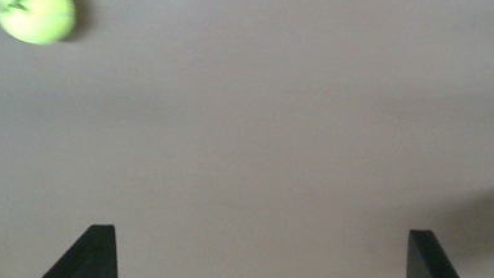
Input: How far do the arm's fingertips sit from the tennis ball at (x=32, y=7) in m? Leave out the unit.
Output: 0.428
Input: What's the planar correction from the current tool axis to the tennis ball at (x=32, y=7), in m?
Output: left: 0.250 / up: 0.097
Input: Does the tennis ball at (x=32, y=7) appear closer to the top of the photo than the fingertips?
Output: yes
